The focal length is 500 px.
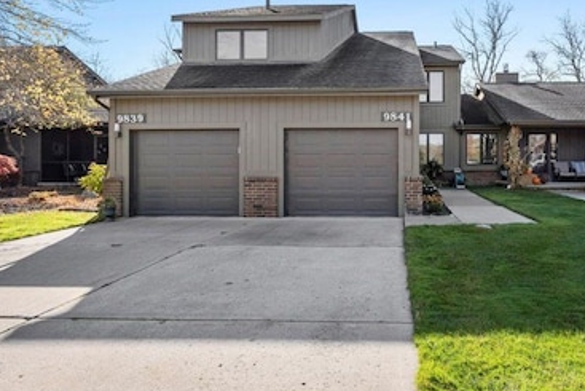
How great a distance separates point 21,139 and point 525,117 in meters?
19.9

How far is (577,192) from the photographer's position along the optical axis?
15.6m

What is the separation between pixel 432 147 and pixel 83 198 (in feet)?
40.0

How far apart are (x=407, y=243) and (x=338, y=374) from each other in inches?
181

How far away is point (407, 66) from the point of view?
499 inches

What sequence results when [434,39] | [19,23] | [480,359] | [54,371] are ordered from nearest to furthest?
[480,359], [54,371], [19,23], [434,39]

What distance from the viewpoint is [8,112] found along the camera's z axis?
19465 mm

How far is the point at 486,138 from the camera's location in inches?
755

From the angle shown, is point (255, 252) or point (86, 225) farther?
point (86, 225)

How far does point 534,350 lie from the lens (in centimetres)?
358

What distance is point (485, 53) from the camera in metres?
33.6

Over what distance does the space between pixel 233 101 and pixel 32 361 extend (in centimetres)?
848

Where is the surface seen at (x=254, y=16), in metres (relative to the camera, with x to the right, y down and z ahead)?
(-1.02, -4.97, 13.98)

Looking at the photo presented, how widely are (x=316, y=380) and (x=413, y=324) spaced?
1.23m

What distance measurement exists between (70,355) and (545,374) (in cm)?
359

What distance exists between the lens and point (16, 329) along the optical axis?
519cm

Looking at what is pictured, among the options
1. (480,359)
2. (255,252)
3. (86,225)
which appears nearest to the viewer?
(480,359)

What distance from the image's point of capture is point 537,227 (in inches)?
336

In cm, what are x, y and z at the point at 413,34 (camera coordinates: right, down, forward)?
(488, -650, 1937)

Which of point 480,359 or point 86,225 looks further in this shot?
point 86,225

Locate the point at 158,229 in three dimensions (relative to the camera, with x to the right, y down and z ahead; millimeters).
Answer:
(-2587, 623, 10820)

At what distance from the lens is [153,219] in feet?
40.7

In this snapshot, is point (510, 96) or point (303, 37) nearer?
point (303, 37)
